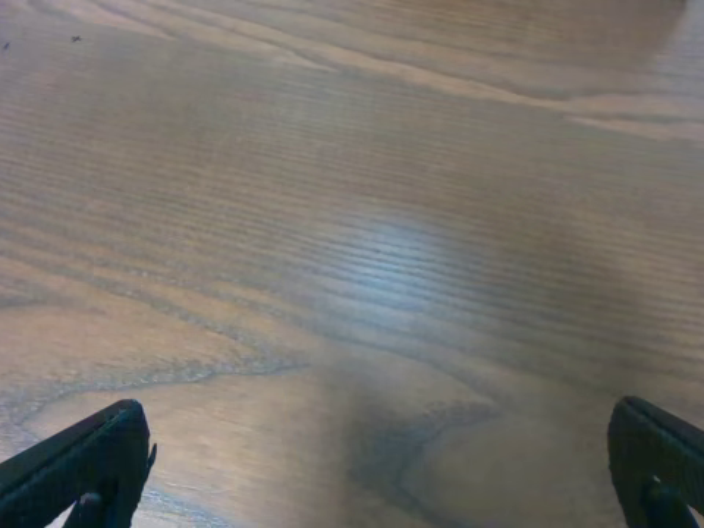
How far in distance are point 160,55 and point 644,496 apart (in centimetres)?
30.9

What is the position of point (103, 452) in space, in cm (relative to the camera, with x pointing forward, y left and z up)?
(8.2, 4.2, -3.2)

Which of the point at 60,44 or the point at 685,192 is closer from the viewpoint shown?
the point at 685,192

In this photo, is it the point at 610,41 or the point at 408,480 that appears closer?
the point at 408,480

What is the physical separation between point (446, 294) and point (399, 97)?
0.129 m

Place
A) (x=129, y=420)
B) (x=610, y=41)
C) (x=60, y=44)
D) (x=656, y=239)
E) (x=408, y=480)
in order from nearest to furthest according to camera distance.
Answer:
1. (x=129, y=420)
2. (x=408, y=480)
3. (x=656, y=239)
4. (x=60, y=44)
5. (x=610, y=41)

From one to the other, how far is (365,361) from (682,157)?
0.222m

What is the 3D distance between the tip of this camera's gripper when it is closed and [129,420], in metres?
0.046

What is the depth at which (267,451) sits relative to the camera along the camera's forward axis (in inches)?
6.96

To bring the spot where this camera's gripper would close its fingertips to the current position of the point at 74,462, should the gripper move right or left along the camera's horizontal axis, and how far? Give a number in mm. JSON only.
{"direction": "left", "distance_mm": 47}

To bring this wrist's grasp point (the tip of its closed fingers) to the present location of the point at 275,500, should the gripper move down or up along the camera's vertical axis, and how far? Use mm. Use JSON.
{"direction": "down", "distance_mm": 49}

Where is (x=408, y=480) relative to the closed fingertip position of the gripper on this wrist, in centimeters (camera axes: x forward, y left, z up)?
(7.9, -1.7, -4.5)

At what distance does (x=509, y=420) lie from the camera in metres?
0.186

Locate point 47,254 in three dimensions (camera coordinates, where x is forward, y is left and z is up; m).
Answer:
(0.214, 0.134, 0.004)

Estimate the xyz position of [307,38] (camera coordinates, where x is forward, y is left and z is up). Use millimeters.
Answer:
(300, 28, 142)

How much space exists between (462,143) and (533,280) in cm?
8.9

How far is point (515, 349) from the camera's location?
0.660 feet

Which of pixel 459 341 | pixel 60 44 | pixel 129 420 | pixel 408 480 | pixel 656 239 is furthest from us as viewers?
pixel 60 44

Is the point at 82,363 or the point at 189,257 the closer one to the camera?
the point at 82,363

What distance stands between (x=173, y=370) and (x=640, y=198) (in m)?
0.245

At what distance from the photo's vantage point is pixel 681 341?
20.7cm

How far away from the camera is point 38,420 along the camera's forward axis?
0.179 metres

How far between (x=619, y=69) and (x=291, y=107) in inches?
8.52

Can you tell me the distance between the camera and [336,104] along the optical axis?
0.271 meters

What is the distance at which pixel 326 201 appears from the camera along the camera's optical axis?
0.236m

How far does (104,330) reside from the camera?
0.197 meters

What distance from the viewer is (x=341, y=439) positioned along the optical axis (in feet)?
0.590
